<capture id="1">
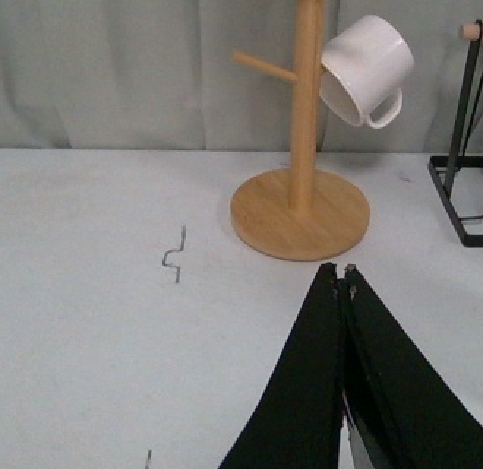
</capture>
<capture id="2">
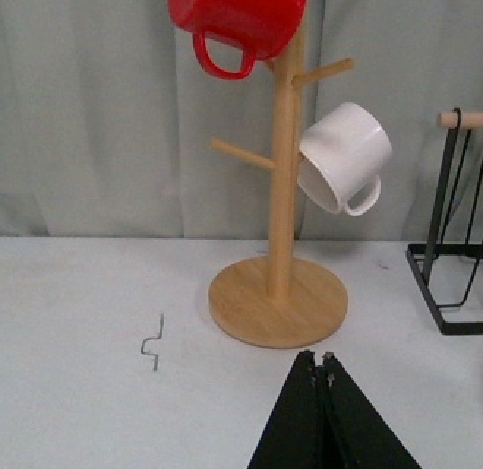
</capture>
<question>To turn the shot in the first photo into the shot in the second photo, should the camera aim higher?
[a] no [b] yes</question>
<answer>b</answer>
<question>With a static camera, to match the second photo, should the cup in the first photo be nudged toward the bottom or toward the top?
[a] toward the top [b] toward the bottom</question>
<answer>b</answer>
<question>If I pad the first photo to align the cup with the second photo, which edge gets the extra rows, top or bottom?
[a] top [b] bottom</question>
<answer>a</answer>
